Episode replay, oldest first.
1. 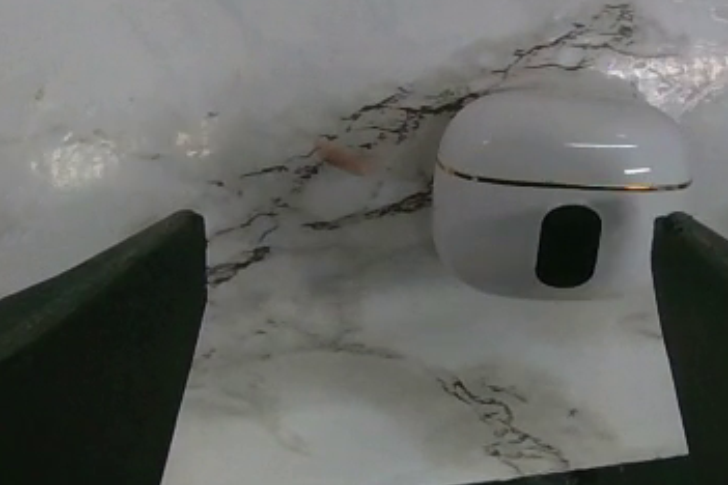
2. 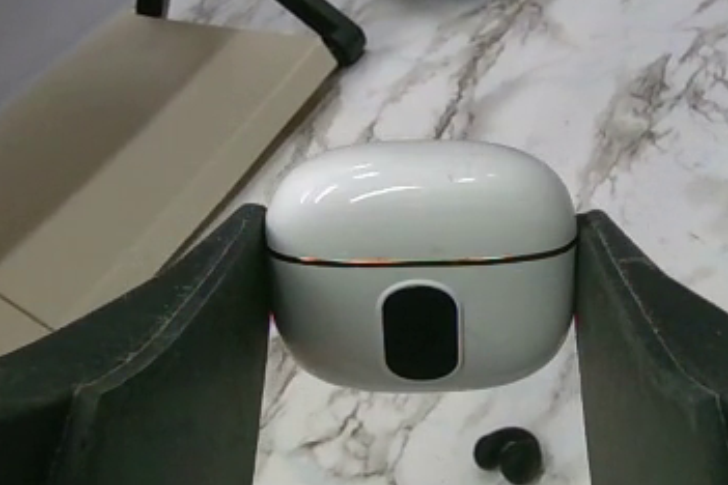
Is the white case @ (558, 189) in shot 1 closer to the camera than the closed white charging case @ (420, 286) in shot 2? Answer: No.
